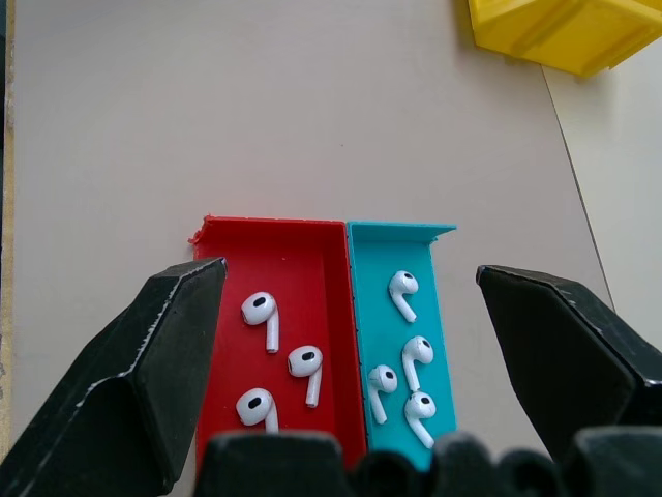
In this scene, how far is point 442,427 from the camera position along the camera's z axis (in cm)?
23.3

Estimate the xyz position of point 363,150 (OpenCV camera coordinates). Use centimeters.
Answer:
(2.5, -6.4, 27.2)

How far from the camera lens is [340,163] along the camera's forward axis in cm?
26.2

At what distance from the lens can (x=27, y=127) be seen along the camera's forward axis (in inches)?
7.92

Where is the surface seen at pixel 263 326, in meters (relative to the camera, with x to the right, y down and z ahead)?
(-0.033, 0.042, 0.214)

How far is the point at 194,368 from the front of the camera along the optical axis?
0.08 metres

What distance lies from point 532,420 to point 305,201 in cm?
18.3

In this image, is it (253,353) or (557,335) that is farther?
(253,353)

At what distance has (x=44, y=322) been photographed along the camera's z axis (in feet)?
0.60

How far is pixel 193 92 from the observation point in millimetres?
239

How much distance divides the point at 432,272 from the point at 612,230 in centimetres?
19.8

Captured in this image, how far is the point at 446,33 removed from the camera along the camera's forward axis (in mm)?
334

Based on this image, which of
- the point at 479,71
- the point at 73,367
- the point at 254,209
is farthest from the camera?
the point at 479,71

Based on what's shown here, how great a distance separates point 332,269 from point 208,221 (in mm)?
72

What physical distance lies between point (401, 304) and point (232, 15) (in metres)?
0.22

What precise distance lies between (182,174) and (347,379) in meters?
0.14

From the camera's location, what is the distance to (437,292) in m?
0.26

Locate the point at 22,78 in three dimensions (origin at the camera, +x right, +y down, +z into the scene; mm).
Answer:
(-156, -87, 207)

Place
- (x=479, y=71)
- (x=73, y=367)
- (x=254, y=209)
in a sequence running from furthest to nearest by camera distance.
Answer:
1. (x=479, y=71)
2. (x=254, y=209)
3. (x=73, y=367)

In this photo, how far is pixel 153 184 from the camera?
21.6 centimetres

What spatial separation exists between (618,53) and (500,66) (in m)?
0.11

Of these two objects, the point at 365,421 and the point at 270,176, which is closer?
the point at 365,421

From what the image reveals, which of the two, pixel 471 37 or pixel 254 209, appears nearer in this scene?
pixel 254 209
